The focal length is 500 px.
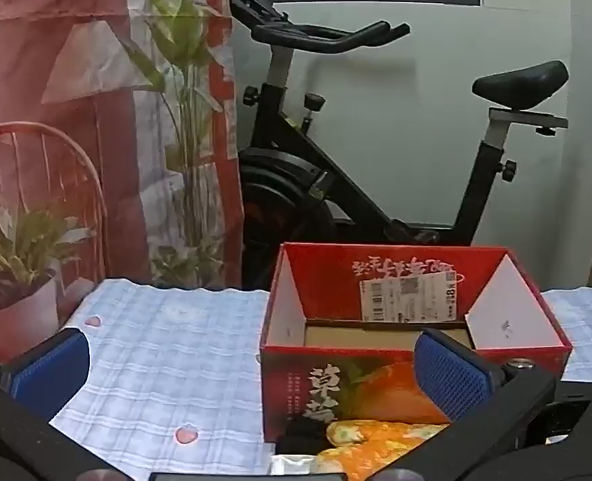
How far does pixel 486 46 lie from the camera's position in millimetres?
1331

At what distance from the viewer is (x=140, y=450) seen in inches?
19.11

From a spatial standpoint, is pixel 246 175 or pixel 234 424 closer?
pixel 234 424

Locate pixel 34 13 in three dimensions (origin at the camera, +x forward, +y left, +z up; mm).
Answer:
(591, 365, 320)

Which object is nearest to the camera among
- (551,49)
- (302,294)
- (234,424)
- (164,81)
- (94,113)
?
(234,424)

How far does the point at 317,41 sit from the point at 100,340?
72.6cm

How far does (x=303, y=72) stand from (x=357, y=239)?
560mm

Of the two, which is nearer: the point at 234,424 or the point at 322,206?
the point at 234,424

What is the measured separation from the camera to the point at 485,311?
2.059ft

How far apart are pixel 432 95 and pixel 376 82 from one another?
6.82 inches

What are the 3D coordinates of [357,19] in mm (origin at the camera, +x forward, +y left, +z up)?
(1426, -196, 665)

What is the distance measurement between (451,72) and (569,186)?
47.9 cm

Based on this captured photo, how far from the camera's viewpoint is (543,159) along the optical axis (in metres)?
1.391

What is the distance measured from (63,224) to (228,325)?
11.86 inches

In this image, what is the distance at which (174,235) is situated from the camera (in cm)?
105.8

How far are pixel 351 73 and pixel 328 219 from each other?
472mm

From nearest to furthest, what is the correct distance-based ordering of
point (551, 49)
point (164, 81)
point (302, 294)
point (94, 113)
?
point (302, 294)
point (94, 113)
point (164, 81)
point (551, 49)

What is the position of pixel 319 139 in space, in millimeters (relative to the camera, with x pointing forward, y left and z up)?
(1585, -76, 319)

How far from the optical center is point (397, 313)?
2.218 ft

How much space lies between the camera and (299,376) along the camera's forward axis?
1.517ft

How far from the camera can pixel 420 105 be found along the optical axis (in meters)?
1.457

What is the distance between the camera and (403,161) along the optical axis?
1529 mm

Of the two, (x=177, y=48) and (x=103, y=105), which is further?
(x=177, y=48)
